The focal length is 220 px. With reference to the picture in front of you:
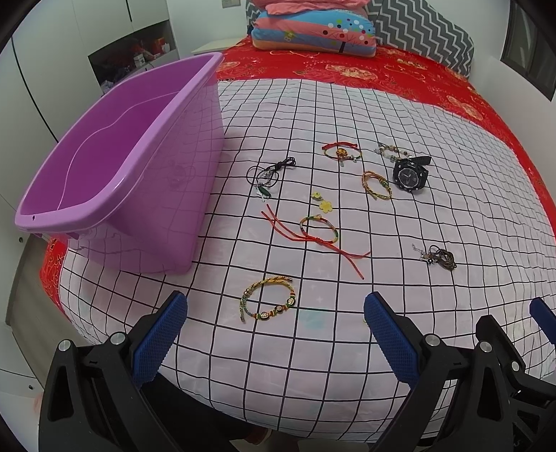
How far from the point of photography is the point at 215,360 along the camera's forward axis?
217mm

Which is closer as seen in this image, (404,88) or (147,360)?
(147,360)

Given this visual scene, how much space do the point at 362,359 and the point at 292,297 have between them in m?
0.118

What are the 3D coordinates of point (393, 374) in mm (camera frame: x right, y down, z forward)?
(141, 180, 194)

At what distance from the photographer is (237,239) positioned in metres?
0.295

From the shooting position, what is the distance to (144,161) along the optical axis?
0.130m

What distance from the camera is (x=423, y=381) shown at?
4.3 centimetres

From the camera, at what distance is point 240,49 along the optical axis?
0.939 metres

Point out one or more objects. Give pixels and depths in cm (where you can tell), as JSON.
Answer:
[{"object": "beaded bracelet", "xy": [267, 302]}, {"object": "checked sheet", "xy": [312, 350], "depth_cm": 22.1}, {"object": "brown cord bracelet", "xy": [442, 257]}, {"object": "red-cord bracelet", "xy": [317, 232]}, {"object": "black watch", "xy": [409, 175], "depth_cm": 32.4}, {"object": "black cord necklace", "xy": [268, 173]}]

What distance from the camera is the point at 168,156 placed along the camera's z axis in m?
0.184

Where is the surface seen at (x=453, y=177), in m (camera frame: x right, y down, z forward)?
(0.386, -0.109, 0.359)

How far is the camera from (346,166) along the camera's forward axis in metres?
0.369

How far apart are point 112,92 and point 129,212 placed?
357 mm

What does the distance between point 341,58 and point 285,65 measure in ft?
1.044

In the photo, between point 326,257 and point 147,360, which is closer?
point 147,360

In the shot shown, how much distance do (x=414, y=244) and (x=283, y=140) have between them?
302 millimetres

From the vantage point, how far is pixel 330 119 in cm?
45.3

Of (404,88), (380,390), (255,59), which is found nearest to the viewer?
(380,390)
